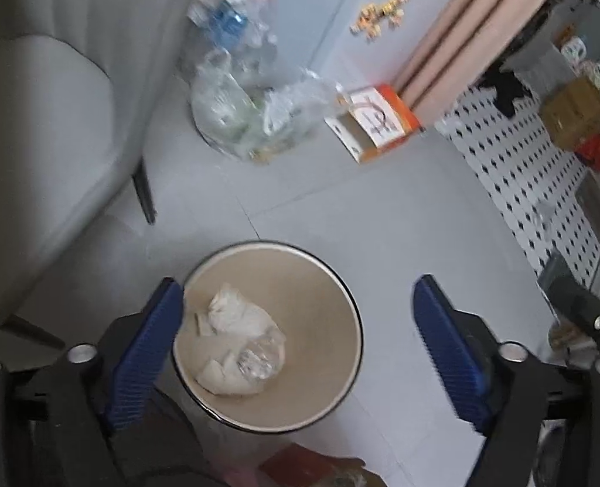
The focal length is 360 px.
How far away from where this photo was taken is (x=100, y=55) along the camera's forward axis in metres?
0.418

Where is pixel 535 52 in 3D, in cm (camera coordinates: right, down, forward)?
(161.2, -121.3, 179.0)

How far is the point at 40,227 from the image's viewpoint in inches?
13.36

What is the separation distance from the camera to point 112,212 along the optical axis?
795mm

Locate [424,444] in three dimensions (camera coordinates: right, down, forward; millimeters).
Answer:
(343, 580, 860)

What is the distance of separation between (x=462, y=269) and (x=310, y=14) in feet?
3.046

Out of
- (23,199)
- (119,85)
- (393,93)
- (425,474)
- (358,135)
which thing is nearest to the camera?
(23,199)

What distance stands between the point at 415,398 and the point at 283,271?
0.656 m

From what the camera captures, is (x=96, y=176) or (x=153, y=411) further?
(x=96, y=176)

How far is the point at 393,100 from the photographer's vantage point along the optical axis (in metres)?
1.158

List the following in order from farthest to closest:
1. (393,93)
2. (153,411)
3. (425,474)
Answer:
(393,93) → (425,474) → (153,411)

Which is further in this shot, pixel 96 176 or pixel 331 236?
pixel 331 236

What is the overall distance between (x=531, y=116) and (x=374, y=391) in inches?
76.69

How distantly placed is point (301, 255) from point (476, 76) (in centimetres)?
96.7

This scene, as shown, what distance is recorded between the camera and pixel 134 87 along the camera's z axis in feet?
1.092

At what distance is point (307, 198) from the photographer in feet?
3.327

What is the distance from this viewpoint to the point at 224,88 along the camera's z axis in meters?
0.807

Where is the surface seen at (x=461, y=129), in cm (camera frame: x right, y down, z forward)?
(72.6, -49.0, 143.5)

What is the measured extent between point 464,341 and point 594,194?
8.600 ft

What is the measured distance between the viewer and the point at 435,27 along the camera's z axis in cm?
95.7

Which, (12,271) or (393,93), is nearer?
(12,271)

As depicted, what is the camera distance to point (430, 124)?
4.092 ft

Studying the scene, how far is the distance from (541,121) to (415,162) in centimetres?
139.4
